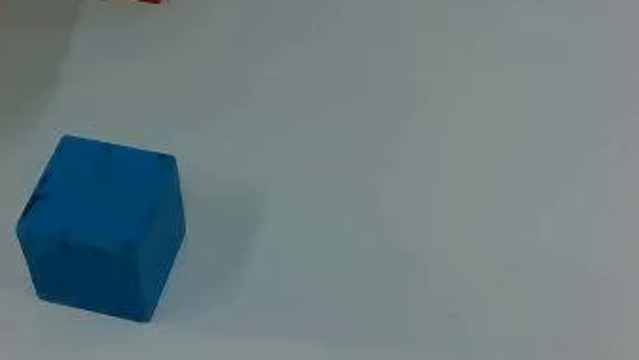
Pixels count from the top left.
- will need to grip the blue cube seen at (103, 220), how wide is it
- Around 6.5cm, I'd say.
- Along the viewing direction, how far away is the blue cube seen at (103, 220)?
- 43.0cm or so.
